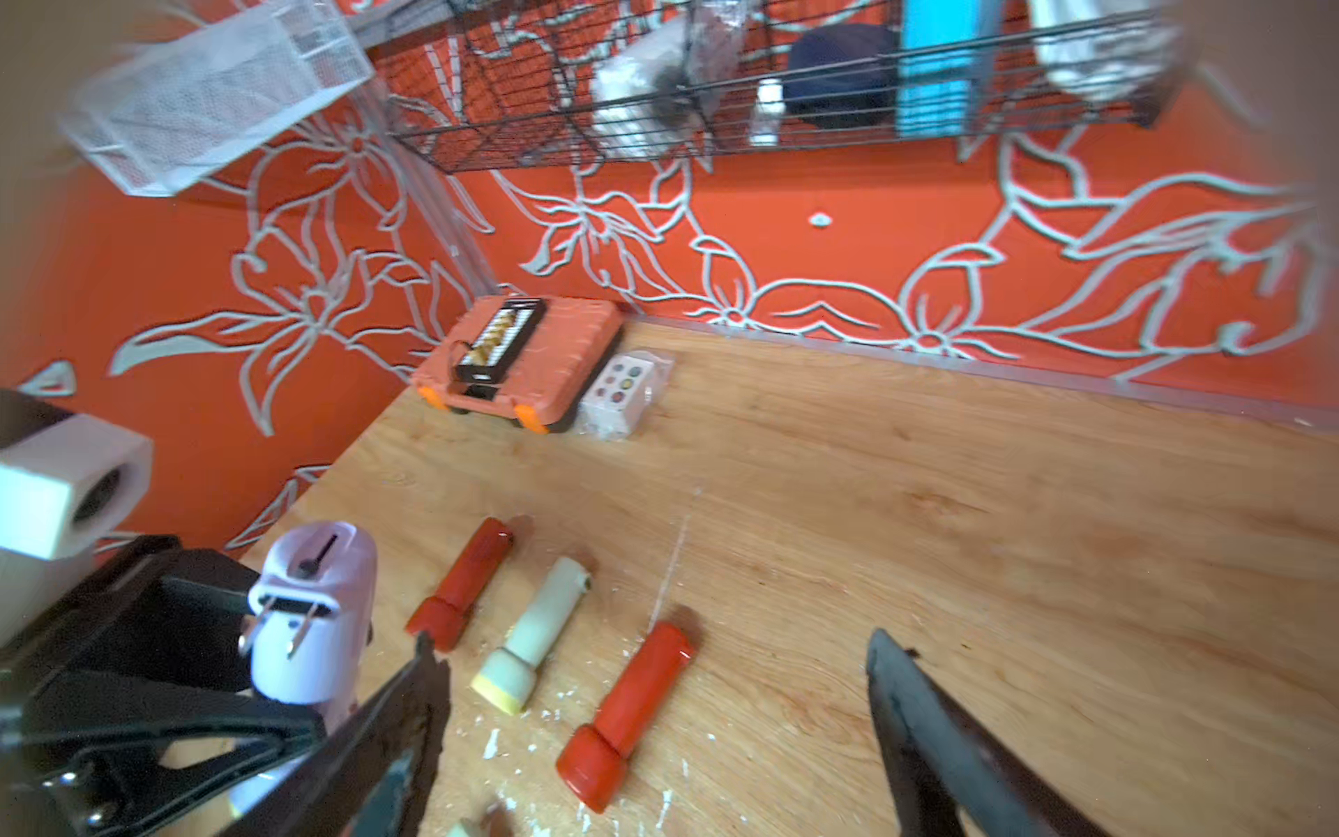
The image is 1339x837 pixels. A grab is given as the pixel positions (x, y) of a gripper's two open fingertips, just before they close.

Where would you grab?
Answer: [[525, 603], [569, 669]]

